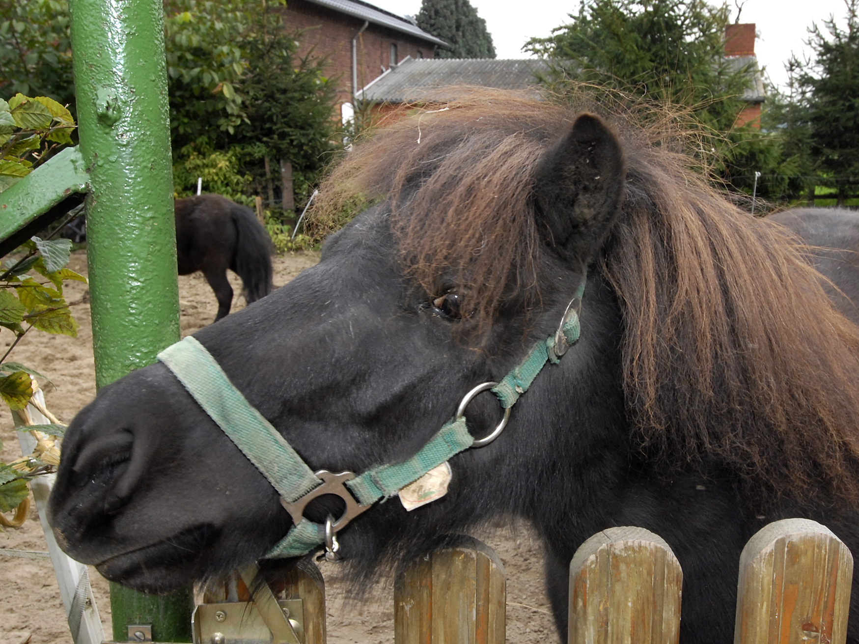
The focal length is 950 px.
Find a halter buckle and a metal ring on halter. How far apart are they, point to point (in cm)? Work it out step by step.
Halter buckle: at (328, 489), depth: about 67.0 cm
Metal ring on halter: at (468, 401), depth: about 70.1 cm
Offset in the image plane: about 11.5 cm
Depth offset = 70.1 - 67.0 = 3.1 cm
Straight-line distance = sqrt(offset in the image plane^2 + depth offset^2) = sqrt(11.5^2 + 3.1^2) = 11.9 cm
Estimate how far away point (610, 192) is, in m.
0.707
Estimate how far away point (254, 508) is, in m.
0.655
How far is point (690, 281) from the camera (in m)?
0.747
